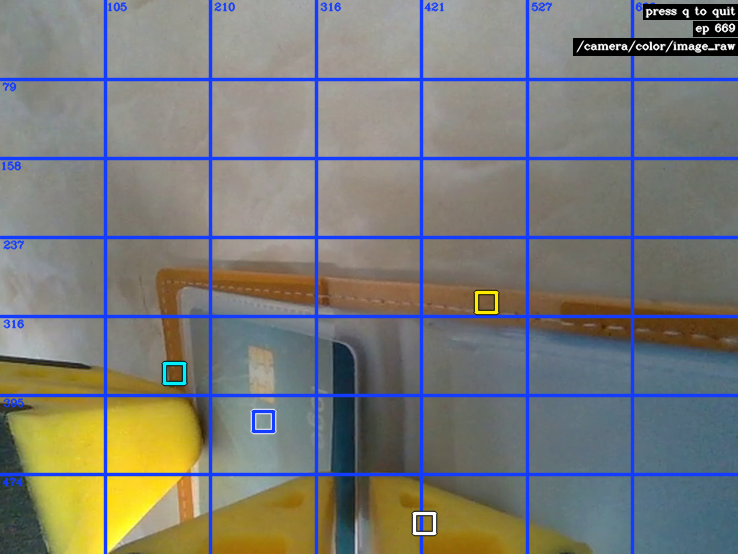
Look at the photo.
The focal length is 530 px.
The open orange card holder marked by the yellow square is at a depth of 8.1 centimeters.
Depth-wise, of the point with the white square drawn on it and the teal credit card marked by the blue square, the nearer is the point with the white square drawn on it.
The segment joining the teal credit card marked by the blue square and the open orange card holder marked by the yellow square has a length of 5.7 centimeters.
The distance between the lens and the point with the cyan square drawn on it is 13.8 centimeters.
